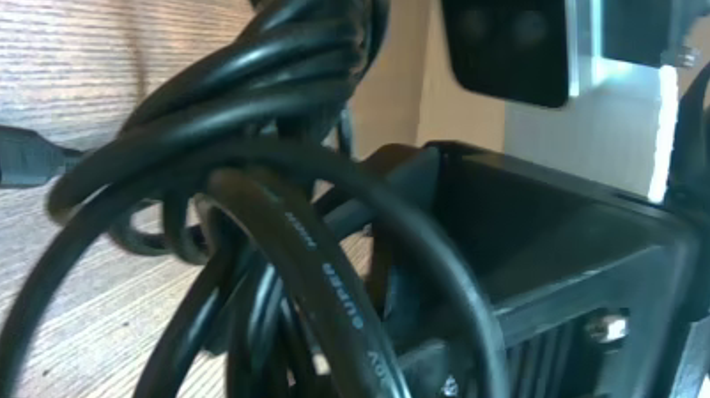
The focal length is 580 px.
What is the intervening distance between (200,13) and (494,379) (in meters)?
0.272

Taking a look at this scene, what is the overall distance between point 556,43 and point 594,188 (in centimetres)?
4.0

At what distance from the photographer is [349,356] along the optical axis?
0.247 feet

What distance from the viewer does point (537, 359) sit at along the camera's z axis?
12.3 cm

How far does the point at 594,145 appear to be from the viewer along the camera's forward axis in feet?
0.501

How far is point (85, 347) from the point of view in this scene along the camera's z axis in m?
0.269

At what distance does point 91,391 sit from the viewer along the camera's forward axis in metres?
0.275

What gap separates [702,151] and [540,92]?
77 millimetres

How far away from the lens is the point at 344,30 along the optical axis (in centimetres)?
11.7

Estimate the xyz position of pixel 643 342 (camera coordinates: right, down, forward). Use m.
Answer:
(0.063, 0.031, 0.117)

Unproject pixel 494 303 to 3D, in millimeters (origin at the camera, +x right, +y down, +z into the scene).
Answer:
(26, 20, 105)

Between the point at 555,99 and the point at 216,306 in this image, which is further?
the point at 555,99

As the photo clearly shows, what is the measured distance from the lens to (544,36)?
5.17 inches

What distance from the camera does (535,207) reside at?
0.142 meters

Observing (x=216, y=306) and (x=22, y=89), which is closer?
(x=216, y=306)

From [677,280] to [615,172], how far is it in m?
0.041

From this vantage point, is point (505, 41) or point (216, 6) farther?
point (216, 6)

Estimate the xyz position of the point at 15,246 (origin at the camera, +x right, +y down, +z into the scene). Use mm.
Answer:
(-124, 18, 224)

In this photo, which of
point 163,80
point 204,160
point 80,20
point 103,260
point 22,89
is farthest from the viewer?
point 163,80

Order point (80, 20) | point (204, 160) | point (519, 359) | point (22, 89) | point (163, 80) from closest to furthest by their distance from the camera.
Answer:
point (204, 160) < point (519, 359) < point (22, 89) < point (80, 20) < point (163, 80)

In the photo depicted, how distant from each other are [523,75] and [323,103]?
57mm

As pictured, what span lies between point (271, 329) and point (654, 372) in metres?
0.089

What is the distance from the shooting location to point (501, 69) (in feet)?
0.474
